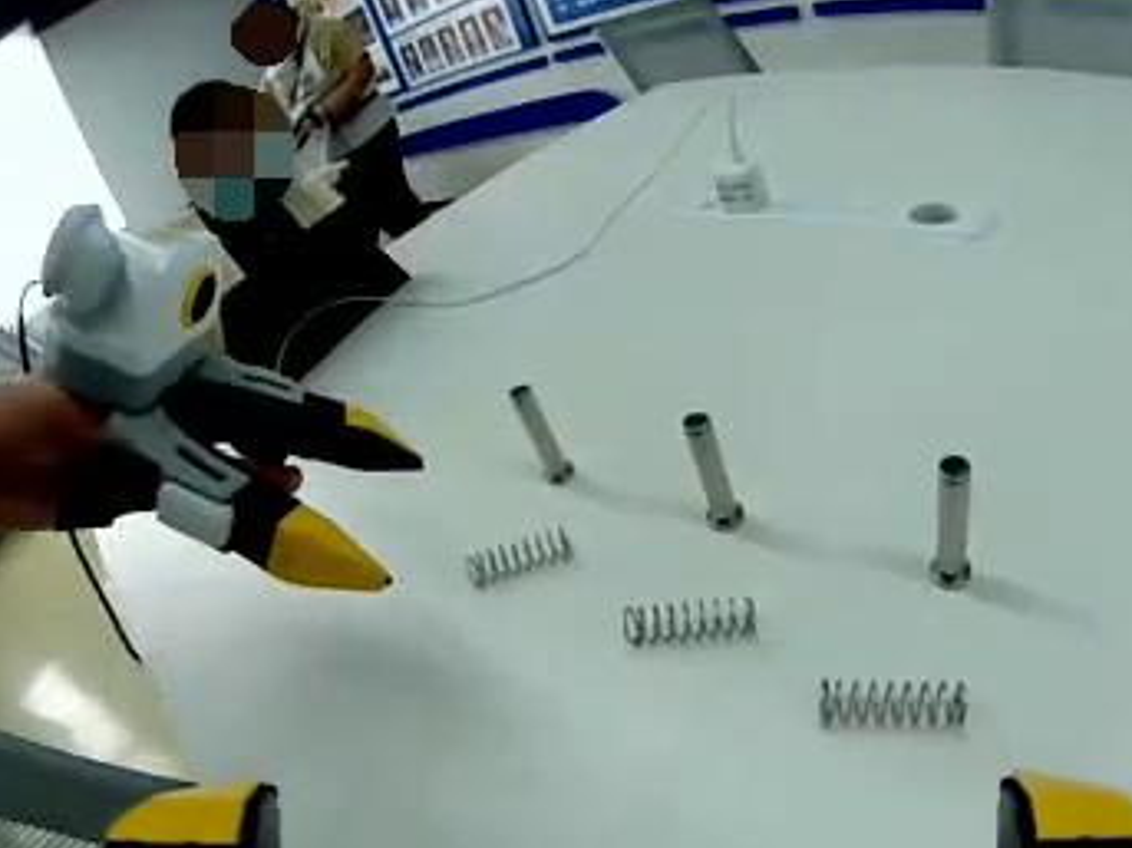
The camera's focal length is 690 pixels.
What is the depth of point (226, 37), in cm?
338.2
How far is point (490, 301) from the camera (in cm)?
58.4
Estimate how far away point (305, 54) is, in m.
1.82
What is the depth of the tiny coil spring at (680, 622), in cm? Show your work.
Physical size ~ 5.3 cm
Edge pixels: (624, 625), (756, 618)
Apparent size = sqrt((756 - 624)**2 + (625 - 618)**2) = 132 px
Distance = focal length * physical size / apparent size = 690 * 5.3 / 132 = 27.7 cm
